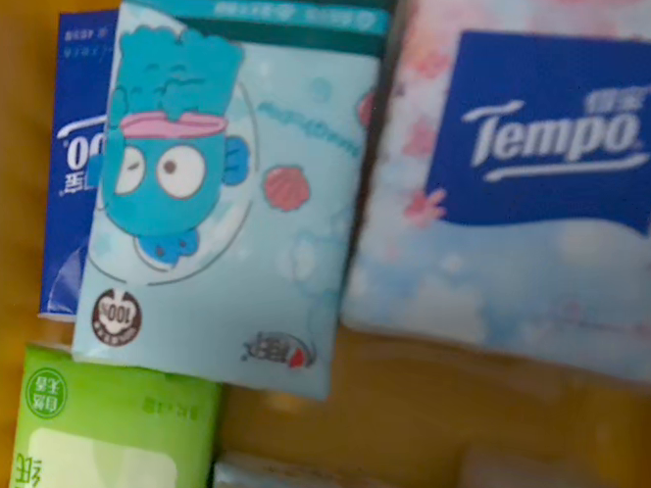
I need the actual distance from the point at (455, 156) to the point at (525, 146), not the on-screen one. My estimate is 1.0 cm.
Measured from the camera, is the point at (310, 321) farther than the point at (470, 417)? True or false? False
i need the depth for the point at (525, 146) Close to 13.0 cm.
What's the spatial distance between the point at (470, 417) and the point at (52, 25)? Just about 13.8 cm.
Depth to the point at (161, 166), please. The camera is 13.1 cm from the point at (161, 166).
